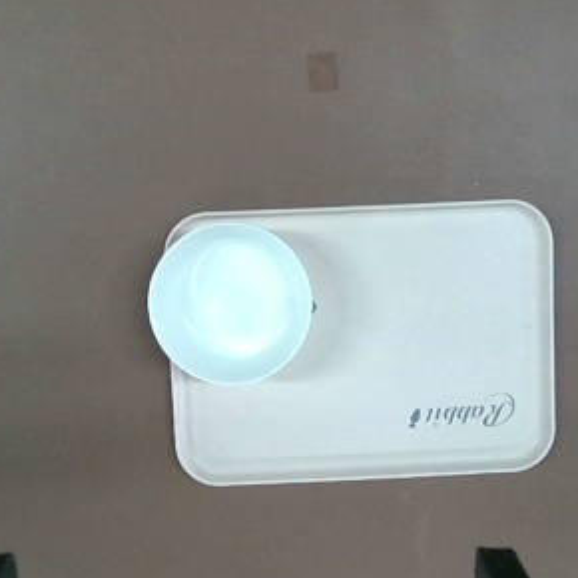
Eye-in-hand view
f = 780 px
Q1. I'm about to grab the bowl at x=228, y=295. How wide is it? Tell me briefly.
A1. That'd be about 12.1 cm.

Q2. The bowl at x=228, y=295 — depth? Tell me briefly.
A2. The depth is 59.6 cm.

